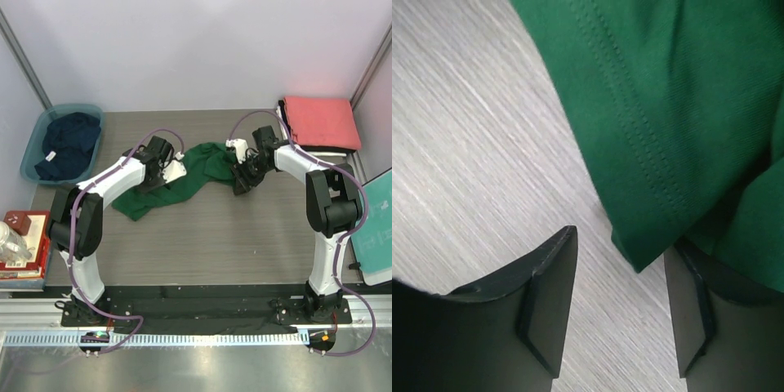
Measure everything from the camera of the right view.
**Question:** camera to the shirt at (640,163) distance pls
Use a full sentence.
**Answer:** The range from the camera to the shirt at (640,163) is 107 mm.

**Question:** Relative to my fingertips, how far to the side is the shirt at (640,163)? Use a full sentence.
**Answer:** The off-center distance of the shirt at (640,163) from the gripper centerline is 8 mm to the right.

